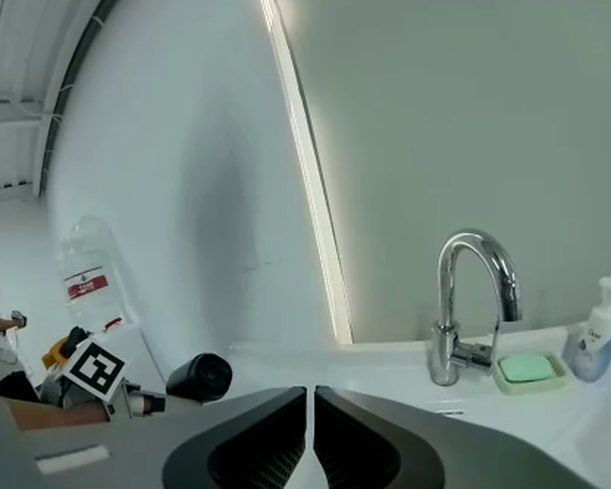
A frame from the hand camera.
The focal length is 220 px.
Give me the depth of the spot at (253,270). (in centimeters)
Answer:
Estimated at 51.0 centimeters.
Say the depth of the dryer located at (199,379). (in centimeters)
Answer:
25.3 centimeters.
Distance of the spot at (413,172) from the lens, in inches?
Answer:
Roughly 17.4 inches.
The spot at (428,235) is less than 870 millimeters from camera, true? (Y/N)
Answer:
Y
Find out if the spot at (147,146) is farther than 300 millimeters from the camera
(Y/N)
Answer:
Y
